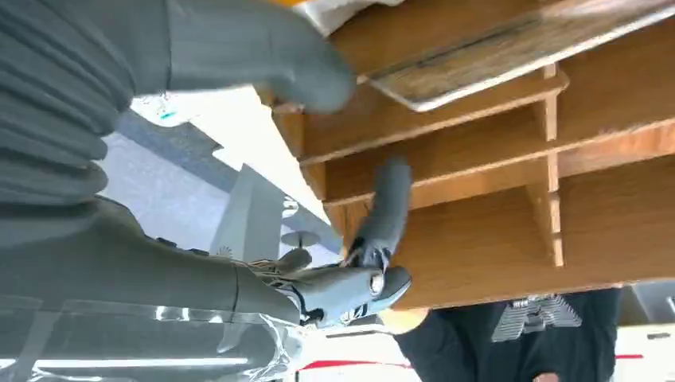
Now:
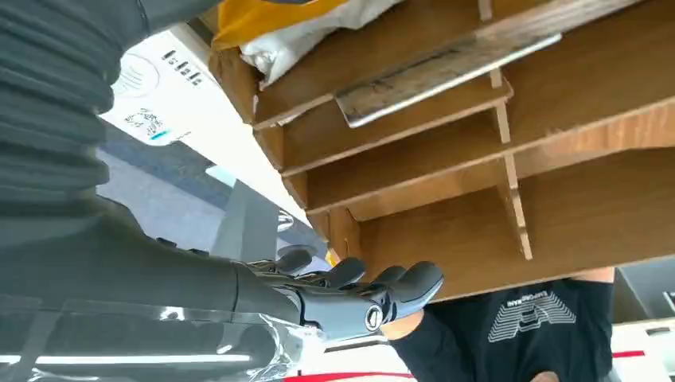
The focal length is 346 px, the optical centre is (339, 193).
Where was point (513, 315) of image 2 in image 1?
[519, 316]
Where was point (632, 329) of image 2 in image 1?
[633, 332]
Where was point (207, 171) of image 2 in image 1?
[214, 153]
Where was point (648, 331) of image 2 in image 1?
[649, 336]
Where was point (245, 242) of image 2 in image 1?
[249, 228]
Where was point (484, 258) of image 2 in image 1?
[509, 262]
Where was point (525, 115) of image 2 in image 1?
[572, 111]
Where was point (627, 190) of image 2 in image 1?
[674, 198]
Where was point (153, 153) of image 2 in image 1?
[161, 133]
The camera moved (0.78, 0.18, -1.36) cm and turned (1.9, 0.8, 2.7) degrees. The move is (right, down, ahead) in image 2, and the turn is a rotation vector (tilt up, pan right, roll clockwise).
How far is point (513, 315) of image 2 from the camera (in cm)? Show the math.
Same point in image 1: (519, 316)
Lens distortion: small
Without the rotation = (519, 316) rotated by (-1.9, -0.8, -2.7) degrees = (521, 320)
Disparity in x = 521 − 513 = 8 px, too small to triangulate
Estimated depth ≈ 73.0 cm
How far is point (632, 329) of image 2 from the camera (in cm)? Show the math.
Same point in image 1: (633, 332)
Lens distortion: small
Without the rotation = (633, 332) rotated by (-1.9, -0.8, -2.7) degrees = (635, 330)
Disparity in x = 635 − 632 = 3 px, too small to triangulate
Estimated depth ≈ 190.9 cm
